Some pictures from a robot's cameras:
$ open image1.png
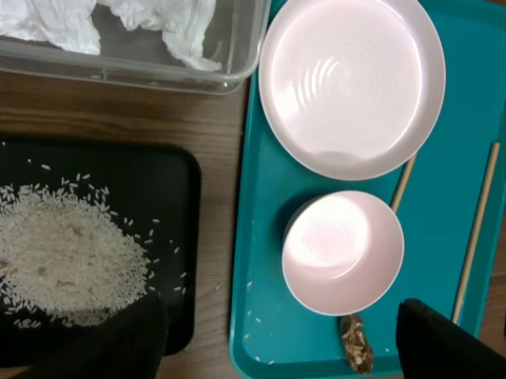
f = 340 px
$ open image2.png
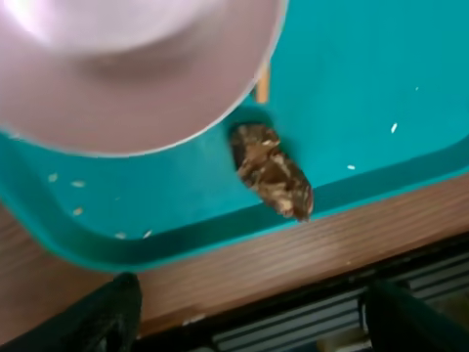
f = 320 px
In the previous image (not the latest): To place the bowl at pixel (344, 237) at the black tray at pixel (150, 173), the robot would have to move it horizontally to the left in the image.
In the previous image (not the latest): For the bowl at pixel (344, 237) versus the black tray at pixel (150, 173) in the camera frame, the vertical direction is down.
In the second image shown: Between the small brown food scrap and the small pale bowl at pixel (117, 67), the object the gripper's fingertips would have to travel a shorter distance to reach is the small brown food scrap.
